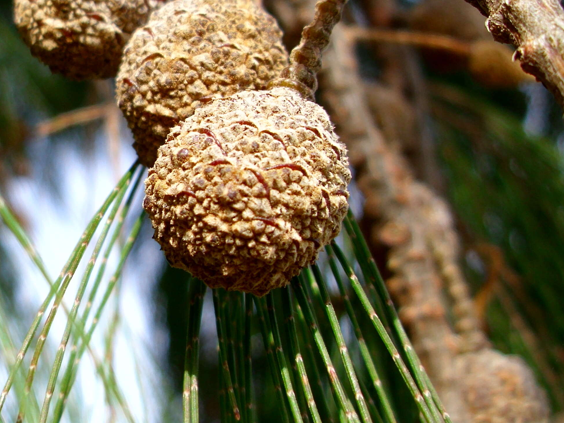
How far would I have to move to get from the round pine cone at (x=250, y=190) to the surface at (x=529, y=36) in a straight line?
0.031 m
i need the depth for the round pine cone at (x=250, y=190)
0.108 m
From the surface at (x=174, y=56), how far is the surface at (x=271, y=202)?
0.024 m
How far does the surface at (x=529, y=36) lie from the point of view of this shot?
0.099 m
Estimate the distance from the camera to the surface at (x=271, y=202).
0.108 m
